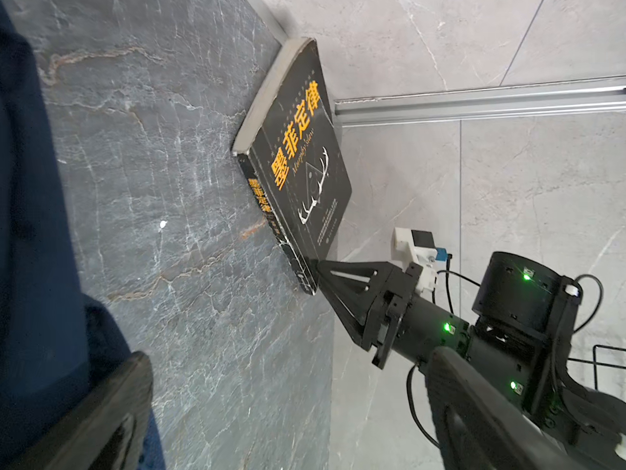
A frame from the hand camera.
Input: From this vantage point, how far off is the black book? Answer in metres. Roughly is fine.
Output: 0.28 metres
Input: Would the tool's pointing direction hit within 0.019 metres of the black book? Yes or no?
Output: yes
